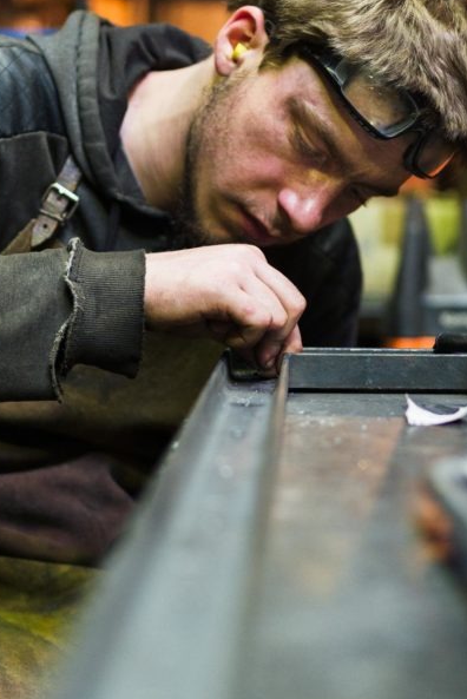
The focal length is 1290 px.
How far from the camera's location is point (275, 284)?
122 cm

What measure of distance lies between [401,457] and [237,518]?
0.26 metres

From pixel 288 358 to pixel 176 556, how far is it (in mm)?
670

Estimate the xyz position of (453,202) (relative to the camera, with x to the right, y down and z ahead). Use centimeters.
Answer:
(50, -33, 290)

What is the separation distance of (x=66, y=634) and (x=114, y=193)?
52cm

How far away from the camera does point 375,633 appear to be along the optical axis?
47cm

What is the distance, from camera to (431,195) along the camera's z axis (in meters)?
3.49

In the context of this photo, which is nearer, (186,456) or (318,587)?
(318,587)

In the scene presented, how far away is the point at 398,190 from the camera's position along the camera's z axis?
156 centimetres

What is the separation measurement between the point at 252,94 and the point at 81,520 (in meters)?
0.56

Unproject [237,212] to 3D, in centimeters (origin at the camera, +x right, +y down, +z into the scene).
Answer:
(1, -16, 151)

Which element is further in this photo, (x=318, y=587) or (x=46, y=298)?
(x=46, y=298)

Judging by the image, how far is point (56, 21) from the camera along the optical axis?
20.4ft

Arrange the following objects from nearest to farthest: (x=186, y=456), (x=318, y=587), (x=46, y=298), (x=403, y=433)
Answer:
(x=318, y=587) < (x=186, y=456) < (x=403, y=433) < (x=46, y=298)

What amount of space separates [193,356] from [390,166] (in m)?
0.36

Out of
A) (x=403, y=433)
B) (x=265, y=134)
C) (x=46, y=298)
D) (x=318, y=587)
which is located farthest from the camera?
(x=265, y=134)

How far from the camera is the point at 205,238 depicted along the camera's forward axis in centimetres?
156

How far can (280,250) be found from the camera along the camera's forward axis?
5.82 feet

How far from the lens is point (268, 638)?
1.52 feet

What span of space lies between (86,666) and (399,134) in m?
1.11

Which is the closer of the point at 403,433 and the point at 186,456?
the point at 186,456

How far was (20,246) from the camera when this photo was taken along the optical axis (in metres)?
1.56

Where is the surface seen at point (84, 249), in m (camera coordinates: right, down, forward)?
(-0.15, -0.10, 1.27)
